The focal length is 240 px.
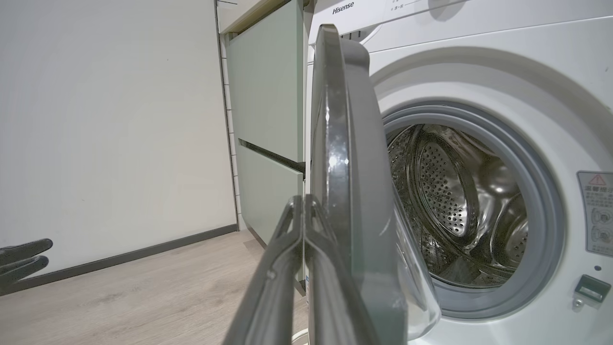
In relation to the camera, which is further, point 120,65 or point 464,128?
point 120,65

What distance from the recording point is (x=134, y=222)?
0.991m

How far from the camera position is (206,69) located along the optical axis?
1.000 metres

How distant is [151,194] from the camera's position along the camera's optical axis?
100.0cm

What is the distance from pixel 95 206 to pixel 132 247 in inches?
9.36

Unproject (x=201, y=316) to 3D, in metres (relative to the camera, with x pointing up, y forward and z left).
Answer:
(-0.473, 0.752, 0.333)

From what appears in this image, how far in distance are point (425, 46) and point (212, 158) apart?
1003mm

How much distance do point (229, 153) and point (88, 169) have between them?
0.533 m

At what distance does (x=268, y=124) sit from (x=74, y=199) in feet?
2.709

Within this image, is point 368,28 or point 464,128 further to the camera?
point 368,28

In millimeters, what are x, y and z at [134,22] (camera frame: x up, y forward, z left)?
(537, 821, 615)

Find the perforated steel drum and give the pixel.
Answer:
[455, 192]

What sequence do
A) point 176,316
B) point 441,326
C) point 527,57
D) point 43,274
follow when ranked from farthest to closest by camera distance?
point 43,274 → point 176,316 → point 441,326 → point 527,57

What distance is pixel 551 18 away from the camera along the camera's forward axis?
8.04 inches

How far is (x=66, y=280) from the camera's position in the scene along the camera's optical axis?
0.876m

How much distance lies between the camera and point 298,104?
52.1 centimetres

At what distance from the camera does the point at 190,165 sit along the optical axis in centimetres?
105.7

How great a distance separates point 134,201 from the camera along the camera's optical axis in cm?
97.3
